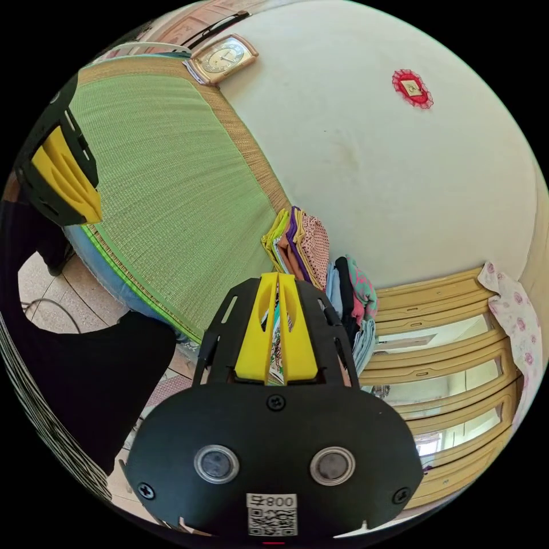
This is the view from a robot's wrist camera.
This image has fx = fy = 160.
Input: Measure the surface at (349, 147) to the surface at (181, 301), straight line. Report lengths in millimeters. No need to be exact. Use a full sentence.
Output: The estimated distance from the surface at (181, 301) to the surface at (349, 147) is 1082 millimeters.
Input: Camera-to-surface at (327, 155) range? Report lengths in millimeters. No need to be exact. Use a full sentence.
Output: The estimated depth of the surface at (327, 155) from the camera is 752 millimeters.
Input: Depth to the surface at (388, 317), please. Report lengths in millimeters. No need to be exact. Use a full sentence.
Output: By my estimate, the surface at (388, 317) is 1158 millimeters from the camera.
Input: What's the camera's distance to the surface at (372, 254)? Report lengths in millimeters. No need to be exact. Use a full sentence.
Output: The distance from the camera to the surface at (372, 254) is 1161 millimeters.
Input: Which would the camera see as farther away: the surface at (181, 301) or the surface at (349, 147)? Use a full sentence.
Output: As for the surface at (181, 301) and the surface at (349, 147), the farther away is the surface at (349, 147).
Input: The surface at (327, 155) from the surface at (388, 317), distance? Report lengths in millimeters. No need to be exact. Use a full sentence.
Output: The segment joining the surface at (327, 155) and the surface at (388, 317) has a length of 1310 millimeters.
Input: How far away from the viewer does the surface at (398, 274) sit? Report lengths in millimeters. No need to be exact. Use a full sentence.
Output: From where the picture was taken, the surface at (398, 274) is about 1203 millimeters away.
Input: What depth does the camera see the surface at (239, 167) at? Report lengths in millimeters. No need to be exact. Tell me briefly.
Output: The camera depth at the surface at (239, 167) is 649 millimeters.
